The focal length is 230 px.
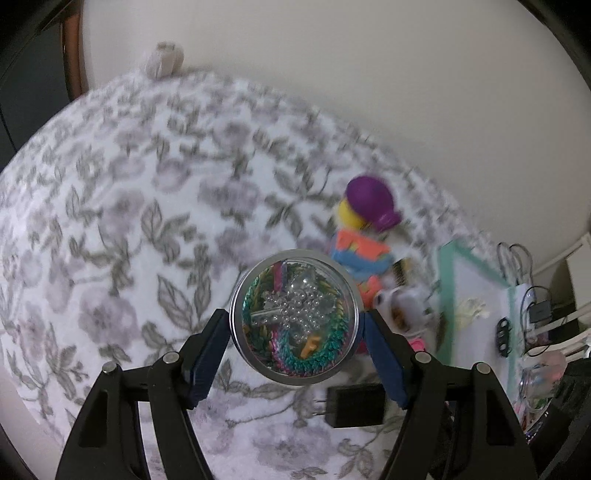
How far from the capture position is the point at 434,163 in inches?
15.77

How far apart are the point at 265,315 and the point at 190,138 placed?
29.9cm

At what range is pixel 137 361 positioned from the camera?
15.0cm

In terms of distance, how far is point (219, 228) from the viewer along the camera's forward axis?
229 millimetres

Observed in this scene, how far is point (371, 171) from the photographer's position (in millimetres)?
343

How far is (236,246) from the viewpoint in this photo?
0.23 meters

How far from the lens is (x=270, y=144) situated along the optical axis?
30.9cm

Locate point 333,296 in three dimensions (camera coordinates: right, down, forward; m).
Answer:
(0.020, 0.022, 0.116)

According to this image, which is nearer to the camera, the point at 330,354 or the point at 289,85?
the point at 330,354

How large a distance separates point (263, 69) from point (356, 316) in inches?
21.71

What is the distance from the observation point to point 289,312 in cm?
10.9

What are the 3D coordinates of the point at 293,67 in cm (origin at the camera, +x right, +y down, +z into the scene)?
(-0.1, -40.5, 36.9)

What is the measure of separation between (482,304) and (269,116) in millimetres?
450

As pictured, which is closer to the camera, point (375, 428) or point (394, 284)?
point (375, 428)

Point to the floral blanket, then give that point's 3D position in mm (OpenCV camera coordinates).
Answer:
[129,222], at (-184, -36, 202)

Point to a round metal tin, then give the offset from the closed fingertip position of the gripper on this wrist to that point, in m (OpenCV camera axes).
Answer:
(294, 288), offset (0.000, -0.018, -0.019)

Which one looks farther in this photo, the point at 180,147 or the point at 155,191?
the point at 180,147

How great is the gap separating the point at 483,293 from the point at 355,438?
1.083ft

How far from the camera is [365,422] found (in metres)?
0.15
